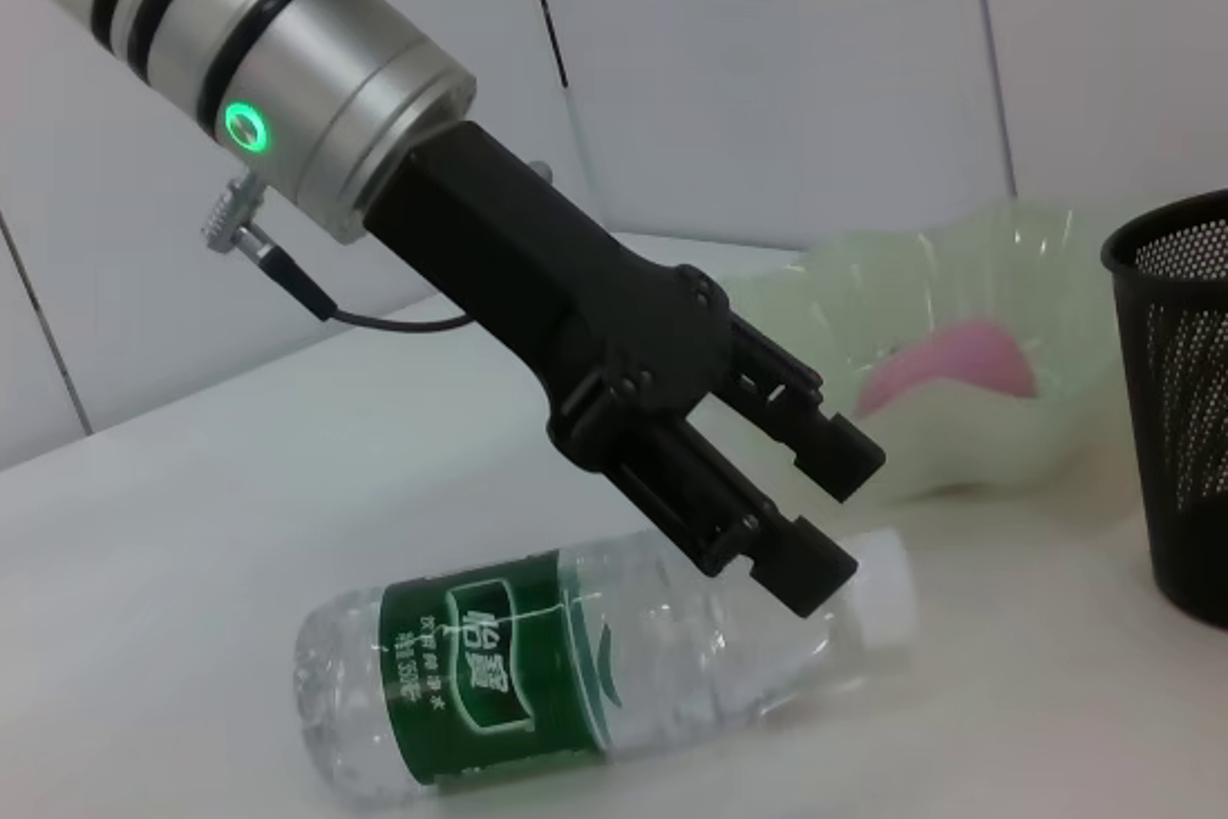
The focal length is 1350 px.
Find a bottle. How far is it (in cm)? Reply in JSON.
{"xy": [598, 650], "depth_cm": 37.1}
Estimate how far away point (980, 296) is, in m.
0.596
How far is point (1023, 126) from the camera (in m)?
0.653
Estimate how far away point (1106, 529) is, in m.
0.440
